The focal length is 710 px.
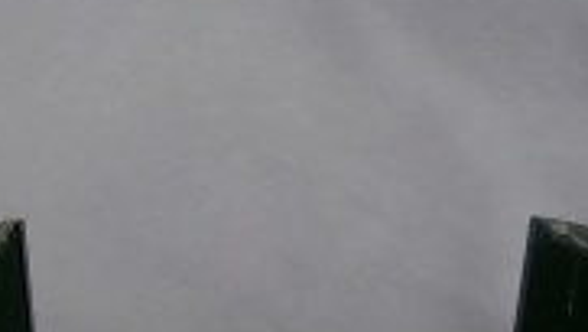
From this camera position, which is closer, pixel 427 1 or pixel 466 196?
pixel 466 196

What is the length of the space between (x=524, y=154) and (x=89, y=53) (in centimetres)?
13.3

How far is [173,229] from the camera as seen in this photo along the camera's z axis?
17.2cm

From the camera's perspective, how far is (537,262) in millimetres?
98

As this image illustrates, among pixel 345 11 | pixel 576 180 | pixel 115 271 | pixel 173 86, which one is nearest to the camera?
pixel 115 271

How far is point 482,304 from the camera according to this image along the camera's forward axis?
0.519 feet

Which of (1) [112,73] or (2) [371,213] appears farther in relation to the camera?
(1) [112,73]

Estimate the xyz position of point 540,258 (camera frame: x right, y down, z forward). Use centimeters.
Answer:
(3.2, 1.2, 9.7)

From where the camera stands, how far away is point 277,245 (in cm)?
16.9

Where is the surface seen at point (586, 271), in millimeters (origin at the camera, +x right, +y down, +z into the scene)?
(34, 13, 88)

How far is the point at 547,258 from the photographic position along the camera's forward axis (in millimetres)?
96

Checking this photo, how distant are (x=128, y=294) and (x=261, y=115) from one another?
6.9 cm

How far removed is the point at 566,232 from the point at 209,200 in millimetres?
102

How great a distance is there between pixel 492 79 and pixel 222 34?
0.272 feet

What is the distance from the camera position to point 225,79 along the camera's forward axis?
0.705 ft

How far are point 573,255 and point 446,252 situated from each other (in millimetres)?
79

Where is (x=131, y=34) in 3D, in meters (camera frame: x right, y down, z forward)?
(-0.054, -0.043, 0.232)

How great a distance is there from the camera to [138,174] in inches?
7.35

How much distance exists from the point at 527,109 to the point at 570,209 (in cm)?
3.7

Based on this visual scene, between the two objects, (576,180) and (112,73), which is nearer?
(576,180)

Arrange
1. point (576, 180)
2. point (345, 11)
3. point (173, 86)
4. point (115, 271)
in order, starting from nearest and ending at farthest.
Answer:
point (115, 271) < point (576, 180) < point (173, 86) < point (345, 11)

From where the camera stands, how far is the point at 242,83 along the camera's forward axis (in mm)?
213

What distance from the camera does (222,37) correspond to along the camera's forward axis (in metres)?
0.230
